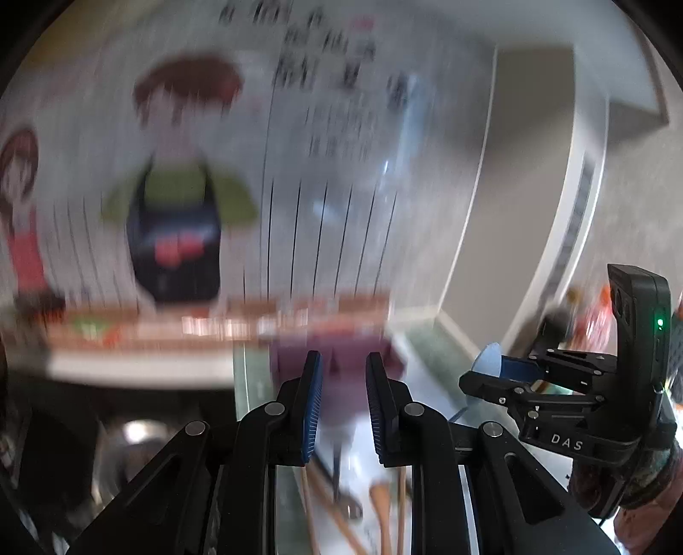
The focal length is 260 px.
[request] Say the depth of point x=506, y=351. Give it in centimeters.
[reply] It's roughly 44.6 centimeters from the lens.
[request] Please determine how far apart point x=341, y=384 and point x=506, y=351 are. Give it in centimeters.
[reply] Straight line: 35.3 centimeters.
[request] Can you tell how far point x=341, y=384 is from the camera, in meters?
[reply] Roughly 0.327 meters from the viewpoint.
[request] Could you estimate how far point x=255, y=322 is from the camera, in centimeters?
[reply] Looks like 45.3 centimeters.
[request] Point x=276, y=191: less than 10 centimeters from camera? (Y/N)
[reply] N
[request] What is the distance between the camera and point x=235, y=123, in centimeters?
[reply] It's about 28.0 centimeters away.
